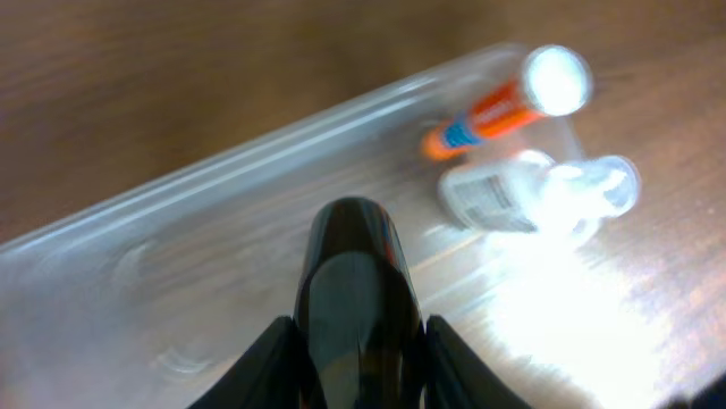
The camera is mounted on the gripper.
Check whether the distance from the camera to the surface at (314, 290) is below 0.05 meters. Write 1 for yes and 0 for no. 0
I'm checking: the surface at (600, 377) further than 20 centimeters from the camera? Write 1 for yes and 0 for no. 1
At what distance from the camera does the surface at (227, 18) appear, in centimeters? 28.5 centimeters.
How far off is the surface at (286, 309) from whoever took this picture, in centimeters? 28.1 centimeters.
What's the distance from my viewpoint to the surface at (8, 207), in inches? 9.7 inches.
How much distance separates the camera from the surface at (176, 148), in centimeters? 27.1 centimeters.
